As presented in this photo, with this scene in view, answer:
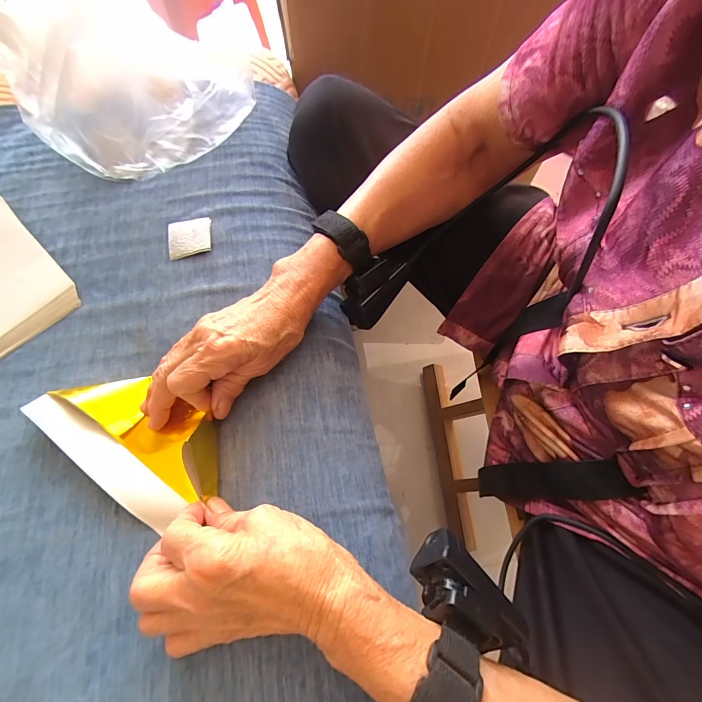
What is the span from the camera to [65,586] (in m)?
0.242

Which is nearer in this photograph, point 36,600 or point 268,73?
point 36,600

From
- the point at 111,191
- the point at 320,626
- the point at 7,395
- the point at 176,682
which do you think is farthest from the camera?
the point at 111,191

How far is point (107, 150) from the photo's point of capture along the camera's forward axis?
1.151ft

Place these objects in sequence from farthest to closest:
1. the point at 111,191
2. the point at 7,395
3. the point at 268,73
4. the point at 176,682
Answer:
the point at 268,73 > the point at 111,191 > the point at 7,395 > the point at 176,682

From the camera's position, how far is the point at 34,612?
23.8 centimetres

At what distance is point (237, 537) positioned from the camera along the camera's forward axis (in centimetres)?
19.9

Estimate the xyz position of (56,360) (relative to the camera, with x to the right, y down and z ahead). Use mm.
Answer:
(-271, 9, 315)

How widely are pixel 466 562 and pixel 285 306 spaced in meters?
0.219

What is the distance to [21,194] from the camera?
1.283 feet

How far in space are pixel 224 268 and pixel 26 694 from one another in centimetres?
33.6

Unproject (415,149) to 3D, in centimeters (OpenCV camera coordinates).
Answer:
(5.6, -17.5, 29.8)

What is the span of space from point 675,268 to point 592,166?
101mm

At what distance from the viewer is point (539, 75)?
0.233 metres

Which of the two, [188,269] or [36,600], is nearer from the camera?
[36,600]

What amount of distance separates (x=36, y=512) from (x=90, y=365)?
0.399 ft

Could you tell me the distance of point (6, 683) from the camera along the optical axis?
223 mm

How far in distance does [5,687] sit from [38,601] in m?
0.046

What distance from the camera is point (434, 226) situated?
1.128 ft

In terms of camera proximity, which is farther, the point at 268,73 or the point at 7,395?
the point at 268,73

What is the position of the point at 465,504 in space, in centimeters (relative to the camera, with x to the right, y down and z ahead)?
(20.0, 26.9, 60.1)

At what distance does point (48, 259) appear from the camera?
0.347 m

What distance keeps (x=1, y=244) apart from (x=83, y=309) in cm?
12.7
